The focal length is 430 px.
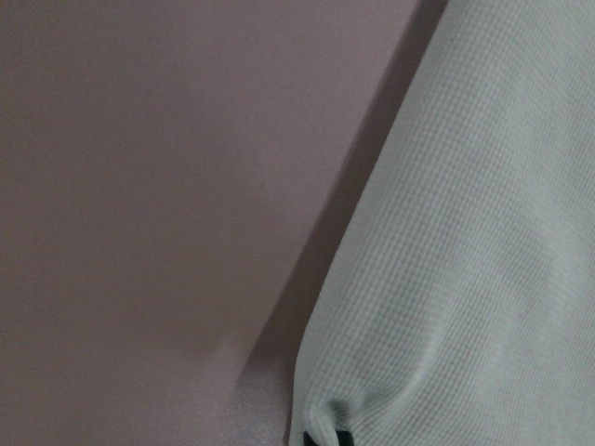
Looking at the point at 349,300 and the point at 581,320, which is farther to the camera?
the point at 581,320

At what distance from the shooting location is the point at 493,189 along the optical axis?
0.155m

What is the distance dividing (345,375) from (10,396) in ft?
0.354

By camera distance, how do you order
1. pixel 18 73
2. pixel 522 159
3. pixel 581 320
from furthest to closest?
pixel 581 320
pixel 522 159
pixel 18 73

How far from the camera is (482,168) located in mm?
152

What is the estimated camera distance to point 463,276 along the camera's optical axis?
153 millimetres

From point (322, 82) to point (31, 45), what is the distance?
91 mm

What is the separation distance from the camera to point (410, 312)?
0.474 feet

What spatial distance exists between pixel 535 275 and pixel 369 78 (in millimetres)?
100

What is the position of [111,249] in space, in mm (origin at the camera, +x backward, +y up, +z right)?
(-141, -8, -61)

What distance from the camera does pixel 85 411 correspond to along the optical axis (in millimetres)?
144

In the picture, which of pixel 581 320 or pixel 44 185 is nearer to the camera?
pixel 44 185

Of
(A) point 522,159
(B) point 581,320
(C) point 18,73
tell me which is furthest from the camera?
(B) point 581,320

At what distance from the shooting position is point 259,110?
145 mm

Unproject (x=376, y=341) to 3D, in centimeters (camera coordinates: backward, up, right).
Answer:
(-14.3, -3.8, 2.6)

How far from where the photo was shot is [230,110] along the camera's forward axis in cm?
14.3

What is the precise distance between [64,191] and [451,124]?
0.129m

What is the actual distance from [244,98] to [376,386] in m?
0.105

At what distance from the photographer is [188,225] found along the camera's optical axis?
14.5 centimetres

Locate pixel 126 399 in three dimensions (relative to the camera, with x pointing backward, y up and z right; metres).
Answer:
(-0.146, -0.059, -0.058)

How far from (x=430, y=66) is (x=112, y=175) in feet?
0.371

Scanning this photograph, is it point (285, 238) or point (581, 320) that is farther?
point (581, 320)

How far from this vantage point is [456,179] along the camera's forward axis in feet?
0.490
